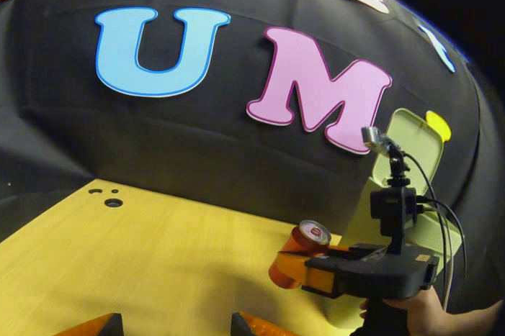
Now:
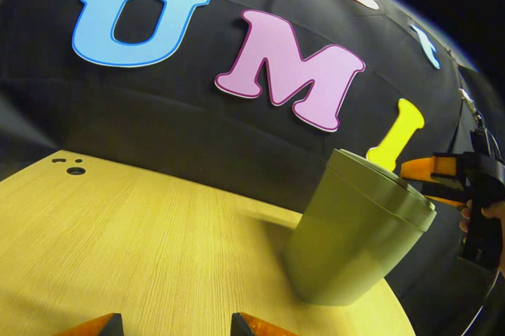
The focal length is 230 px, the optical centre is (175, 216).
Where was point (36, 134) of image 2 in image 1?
[69, 164]
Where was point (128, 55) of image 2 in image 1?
[156, 83]
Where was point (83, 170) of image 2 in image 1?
[120, 201]
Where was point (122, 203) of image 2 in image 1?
[162, 236]
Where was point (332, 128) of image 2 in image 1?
[364, 150]
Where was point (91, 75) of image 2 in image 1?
[120, 104]
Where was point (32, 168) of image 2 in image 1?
[69, 199]
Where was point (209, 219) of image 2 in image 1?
[247, 249]
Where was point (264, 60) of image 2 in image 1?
[294, 83]
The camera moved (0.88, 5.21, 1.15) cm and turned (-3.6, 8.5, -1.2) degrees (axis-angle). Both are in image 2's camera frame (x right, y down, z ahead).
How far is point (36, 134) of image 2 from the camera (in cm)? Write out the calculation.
Match in image 1: (69, 164)
Lens distortion: too large to triangulate
Depth by eye ≈ 58.4 cm
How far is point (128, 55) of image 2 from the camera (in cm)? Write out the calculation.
Match in image 1: (156, 83)
Lens distortion: too large to triangulate
Depth by eye ≈ 41.3 cm
